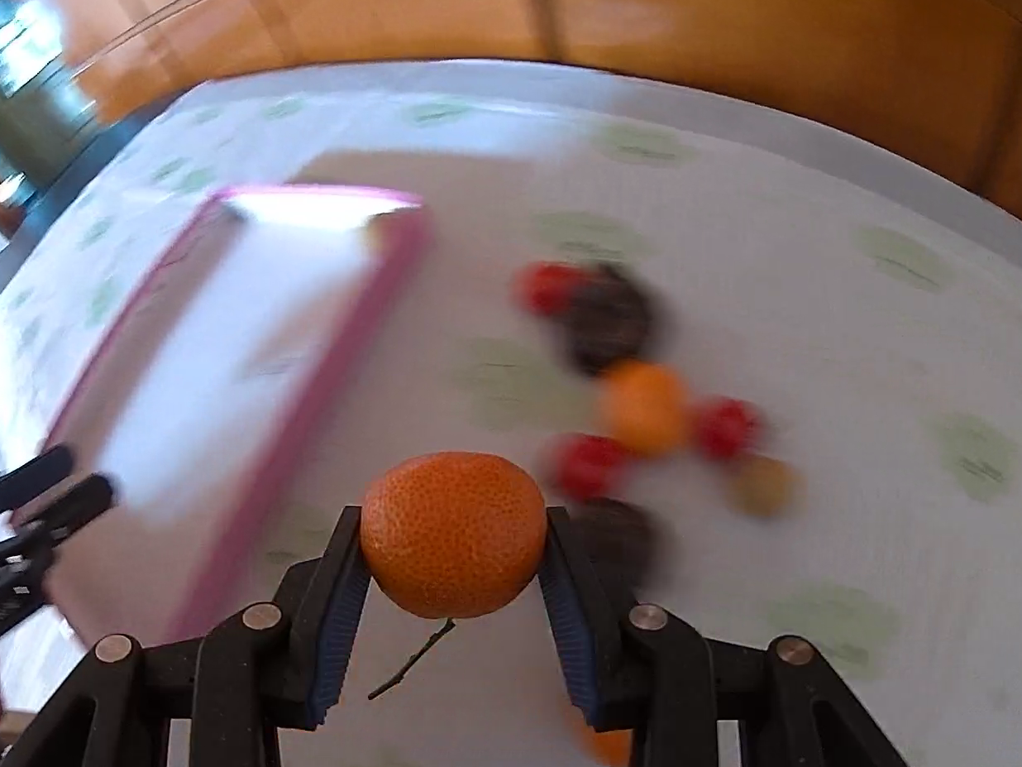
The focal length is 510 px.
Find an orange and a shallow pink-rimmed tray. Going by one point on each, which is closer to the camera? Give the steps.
Orange: pixel (452, 524), depth ~ 9.8 cm
Shallow pink-rimmed tray: pixel (204, 390), depth ~ 27.6 cm
Depths: 9.8 < 27.6
Closer: orange
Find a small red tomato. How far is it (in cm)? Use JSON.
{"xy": [728, 424], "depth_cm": 17.5}
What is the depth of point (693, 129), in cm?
28.3
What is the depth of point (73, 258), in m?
0.48
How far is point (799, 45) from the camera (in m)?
0.23
